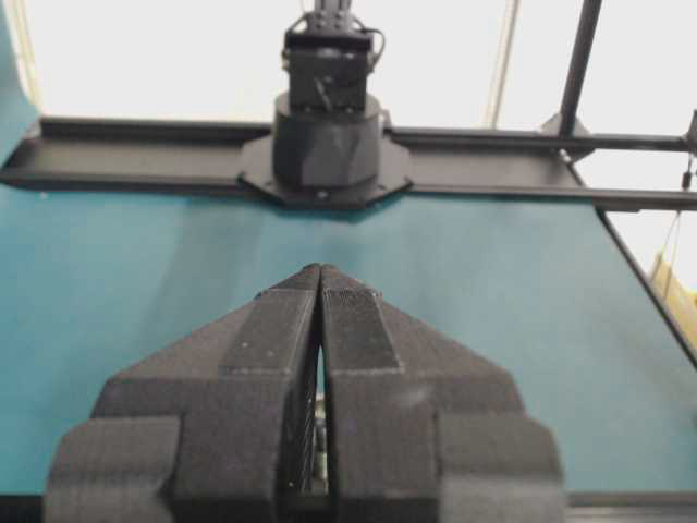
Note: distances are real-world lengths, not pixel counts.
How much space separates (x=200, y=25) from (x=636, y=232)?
0.840 meters

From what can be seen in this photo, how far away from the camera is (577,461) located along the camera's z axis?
441 millimetres

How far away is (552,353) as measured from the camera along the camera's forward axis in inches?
21.04

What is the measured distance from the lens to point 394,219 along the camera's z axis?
0.710 meters

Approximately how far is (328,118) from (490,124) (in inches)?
28.40

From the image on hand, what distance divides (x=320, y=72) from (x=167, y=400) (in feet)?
2.051

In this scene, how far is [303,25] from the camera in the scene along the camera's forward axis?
0.680 m

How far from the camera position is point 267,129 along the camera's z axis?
89.6cm

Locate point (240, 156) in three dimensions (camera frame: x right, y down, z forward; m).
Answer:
(-0.116, -0.122, 0.837)

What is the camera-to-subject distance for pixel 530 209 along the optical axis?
74.1 cm

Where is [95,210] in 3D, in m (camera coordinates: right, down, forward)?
(-0.250, -0.048, 0.719)

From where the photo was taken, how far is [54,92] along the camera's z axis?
4.322 ft

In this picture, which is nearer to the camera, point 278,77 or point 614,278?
point 614,278

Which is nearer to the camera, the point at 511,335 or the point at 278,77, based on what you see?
the point at 511,335

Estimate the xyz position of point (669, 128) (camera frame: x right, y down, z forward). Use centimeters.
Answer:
(49.0, -19.0, 101.5)

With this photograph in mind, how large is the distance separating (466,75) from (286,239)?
757mm

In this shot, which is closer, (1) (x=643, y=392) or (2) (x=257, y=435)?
(2) (x=257, y=435)

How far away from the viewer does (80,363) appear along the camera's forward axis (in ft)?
1.686

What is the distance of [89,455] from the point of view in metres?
0.061

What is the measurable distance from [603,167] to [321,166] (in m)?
0.460

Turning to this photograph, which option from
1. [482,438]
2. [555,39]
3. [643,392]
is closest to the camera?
[482,438]

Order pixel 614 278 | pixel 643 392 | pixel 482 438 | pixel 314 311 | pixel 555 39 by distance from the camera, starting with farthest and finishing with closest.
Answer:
1. pixel 555 39
2. pixel 614 278
3. pixel 643 392
4. pixel 314 311
5. pixel 482 438

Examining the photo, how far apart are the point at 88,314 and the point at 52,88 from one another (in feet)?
2.953
